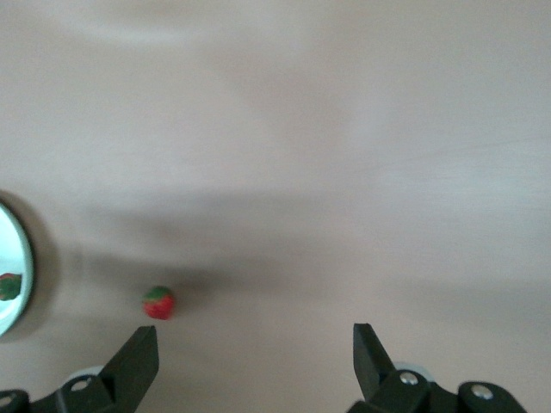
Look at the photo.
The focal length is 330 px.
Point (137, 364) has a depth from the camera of 0.128 meters.
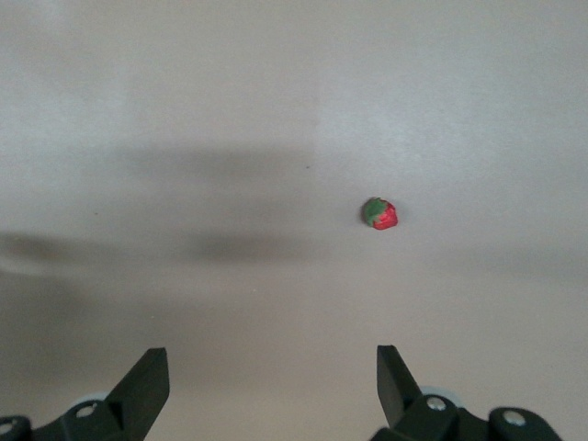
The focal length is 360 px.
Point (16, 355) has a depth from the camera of 0.450 meters.
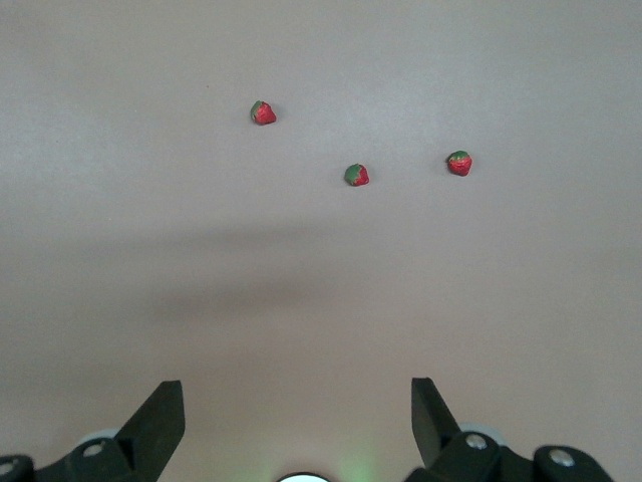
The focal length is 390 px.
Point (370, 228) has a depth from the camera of 0.614 meters.
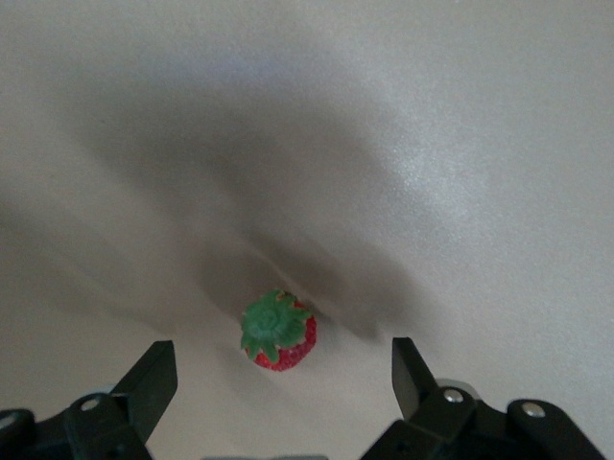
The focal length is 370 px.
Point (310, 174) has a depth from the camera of 0.152 meters.
